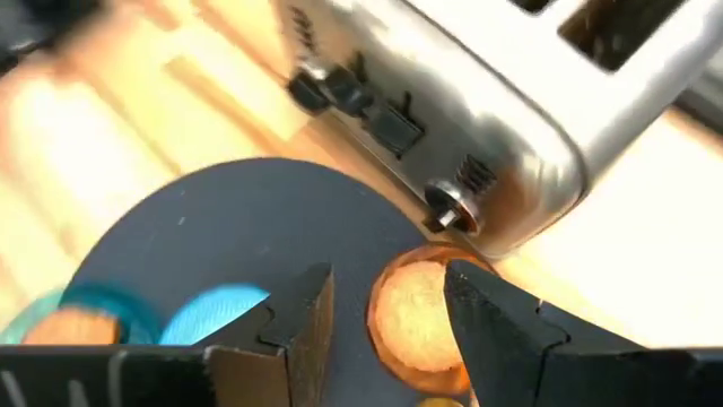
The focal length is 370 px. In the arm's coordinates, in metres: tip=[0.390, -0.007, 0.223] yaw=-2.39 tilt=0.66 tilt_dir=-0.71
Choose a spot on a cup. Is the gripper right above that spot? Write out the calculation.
Cup: pixel (417, 317)
Going straight down, the gripper lands at: (392, 296)
Error right in the picture: about 0.017 m
Error up in the picture: about -0.013 m
Picture right, in the arm's axes = (cos(yaw), sin(yaw)) = (cos(-2.39), sin(-2.39)) = (-0.731, -0.683)
Picture up, in the arm's axes = (-sin(yaw), cos(yaw)) = (0.683, -0.731)
Move = error right * picture right + error up * picture up = 0.017 * (-0.731, -0.683) + (-0.013) * (0.683, -0.731) = (-0.021, -0.002) m
Target = tip + move = (0.390, -0.007) + (-0.021, -0.002) = (0.369, -0.009) m
Distance to move = sqrt((-0.021)^2 + (-0.002)^2) = 0.021 m
Lined up (within 0.02 m)? 0.021 >= 0.02, so no
